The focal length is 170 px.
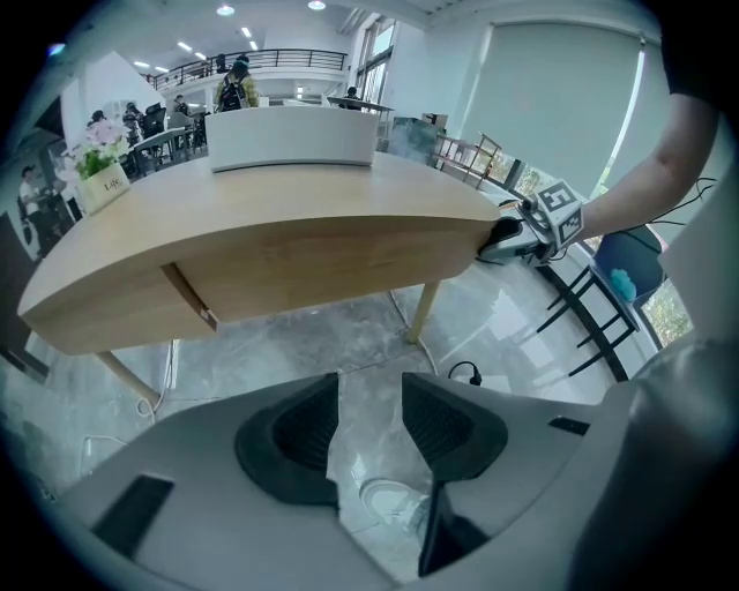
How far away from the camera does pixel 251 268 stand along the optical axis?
0.13 meters

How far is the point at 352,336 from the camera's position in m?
0.56

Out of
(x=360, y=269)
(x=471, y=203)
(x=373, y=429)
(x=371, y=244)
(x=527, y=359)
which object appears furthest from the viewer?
(x=527, y=359)

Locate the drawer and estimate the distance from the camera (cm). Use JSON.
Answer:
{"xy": [335, 260], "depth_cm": 17.0}

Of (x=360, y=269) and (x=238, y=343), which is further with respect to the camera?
(x=238, y=343)

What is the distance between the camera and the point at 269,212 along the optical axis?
109mm

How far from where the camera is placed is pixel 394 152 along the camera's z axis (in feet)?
6.84

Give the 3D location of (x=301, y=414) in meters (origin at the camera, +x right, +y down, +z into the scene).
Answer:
(-0.029, 0.052, 0.061)

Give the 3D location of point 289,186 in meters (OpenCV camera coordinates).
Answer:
(-0.081, -0.104, 0.150)

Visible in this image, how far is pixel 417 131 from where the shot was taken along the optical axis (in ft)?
5.43

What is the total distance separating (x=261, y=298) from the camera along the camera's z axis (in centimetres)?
16.8

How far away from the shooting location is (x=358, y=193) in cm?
15.7

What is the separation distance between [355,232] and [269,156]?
0.691 ft

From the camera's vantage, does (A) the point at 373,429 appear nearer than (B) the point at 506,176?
Yes

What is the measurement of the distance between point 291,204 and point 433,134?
102.92 inches

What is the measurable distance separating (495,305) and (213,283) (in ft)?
3.37

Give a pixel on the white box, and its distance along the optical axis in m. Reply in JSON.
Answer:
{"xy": [295, 139], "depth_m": 0.190}

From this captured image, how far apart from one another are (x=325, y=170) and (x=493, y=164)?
244.1 centimetres

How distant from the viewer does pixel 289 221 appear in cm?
10.6
